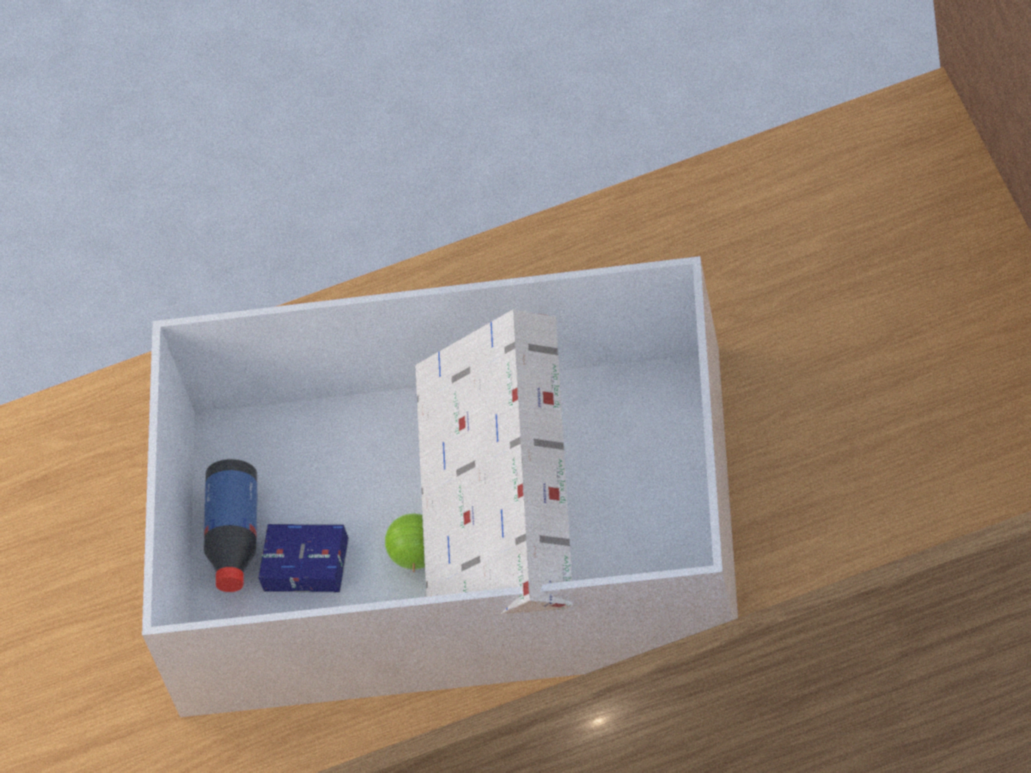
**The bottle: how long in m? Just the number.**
0.15

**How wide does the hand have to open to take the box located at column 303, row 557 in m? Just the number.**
0.09

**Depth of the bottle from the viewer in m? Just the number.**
4.12

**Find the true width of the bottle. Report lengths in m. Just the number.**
0.06

